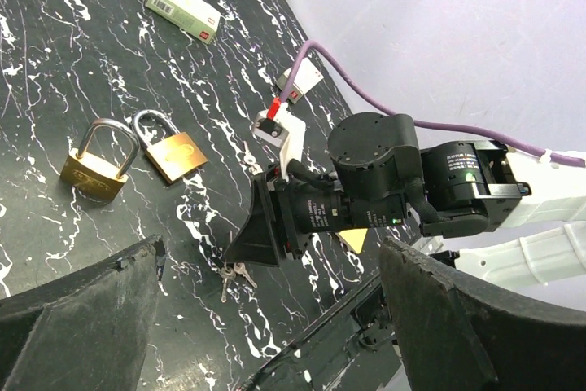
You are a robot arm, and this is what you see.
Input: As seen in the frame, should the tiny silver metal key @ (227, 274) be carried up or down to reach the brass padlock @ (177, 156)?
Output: Up.
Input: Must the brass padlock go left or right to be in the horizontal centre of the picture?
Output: Right.
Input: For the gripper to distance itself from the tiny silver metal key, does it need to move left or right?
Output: Right.
